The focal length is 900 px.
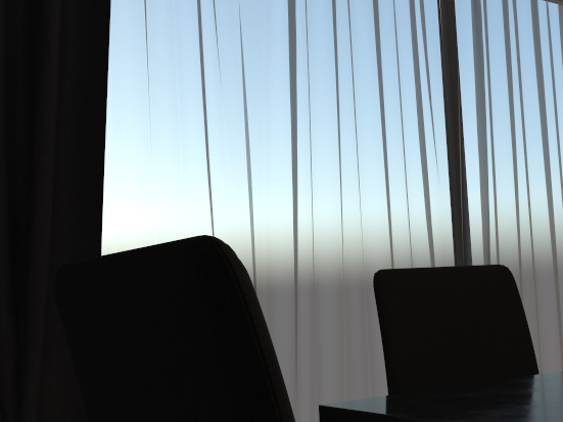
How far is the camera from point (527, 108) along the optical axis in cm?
449

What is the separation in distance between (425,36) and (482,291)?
240 cm

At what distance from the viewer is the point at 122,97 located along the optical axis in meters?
3.26

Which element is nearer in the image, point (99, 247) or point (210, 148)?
point (99, 247)

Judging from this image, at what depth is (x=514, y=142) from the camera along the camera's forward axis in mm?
4304

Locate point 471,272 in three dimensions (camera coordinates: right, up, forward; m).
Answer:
(0.40, -0.13, 1.88)

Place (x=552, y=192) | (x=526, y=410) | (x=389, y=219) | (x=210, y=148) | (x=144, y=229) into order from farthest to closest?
1. (x=552, y=192)
2. (x=389, y=219)
3. (x=210, y=148)
4. (x=144, y=229)
5. (x=526, y=410)

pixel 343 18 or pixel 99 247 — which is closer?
pixel 99 247

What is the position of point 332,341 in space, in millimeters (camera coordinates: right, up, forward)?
(206, -525, 3608)

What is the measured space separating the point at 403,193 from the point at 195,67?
43.2 inches

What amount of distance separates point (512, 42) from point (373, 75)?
1.01m

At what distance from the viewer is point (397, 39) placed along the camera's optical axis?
13.2 feet

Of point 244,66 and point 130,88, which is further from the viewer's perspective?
point 244,66

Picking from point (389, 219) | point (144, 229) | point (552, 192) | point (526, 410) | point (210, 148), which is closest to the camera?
point (526, 410)

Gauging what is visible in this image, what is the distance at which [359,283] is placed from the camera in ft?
12.2

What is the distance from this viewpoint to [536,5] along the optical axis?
4.52 m

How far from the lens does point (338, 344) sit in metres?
3.60

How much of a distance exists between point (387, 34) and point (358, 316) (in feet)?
4.14

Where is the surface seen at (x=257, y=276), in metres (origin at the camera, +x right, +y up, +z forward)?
(-0.09, -0.25, 3.45)

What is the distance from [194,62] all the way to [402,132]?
1.03 m

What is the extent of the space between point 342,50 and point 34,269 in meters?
1.67

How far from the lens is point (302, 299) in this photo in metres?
3.58

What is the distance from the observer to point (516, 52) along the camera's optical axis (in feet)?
14.6
